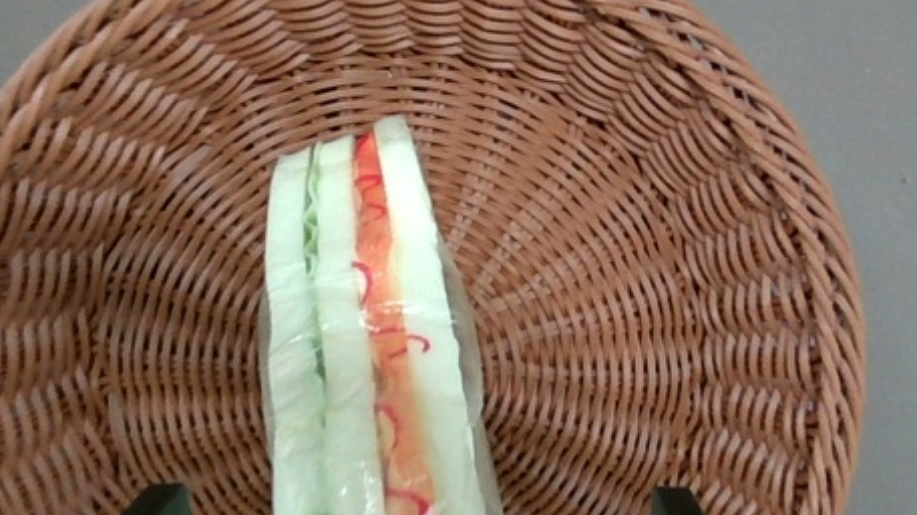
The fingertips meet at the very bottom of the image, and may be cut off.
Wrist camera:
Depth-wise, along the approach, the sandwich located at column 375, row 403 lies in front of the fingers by 2.1 cm.
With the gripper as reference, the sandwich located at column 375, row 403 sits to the left.
